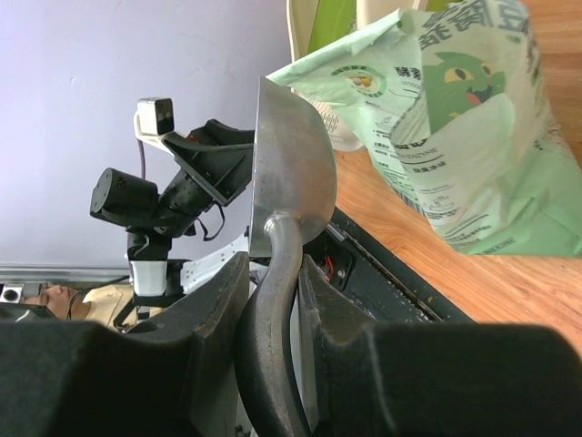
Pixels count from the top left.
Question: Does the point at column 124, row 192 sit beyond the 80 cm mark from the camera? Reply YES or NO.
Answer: NO

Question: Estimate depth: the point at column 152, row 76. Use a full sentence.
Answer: From the lens, the point at column 152, row 76 is about 73.4 cm away.

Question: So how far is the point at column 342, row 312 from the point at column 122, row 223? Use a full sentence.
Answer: As the crow flies, the point at column 342, row 312 to the point at column 122, row 223 is 42.2 cm.

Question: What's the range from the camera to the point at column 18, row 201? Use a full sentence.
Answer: Relative to the camera, the point at column 18, row 201 sits at a depth of 74.8 cm.

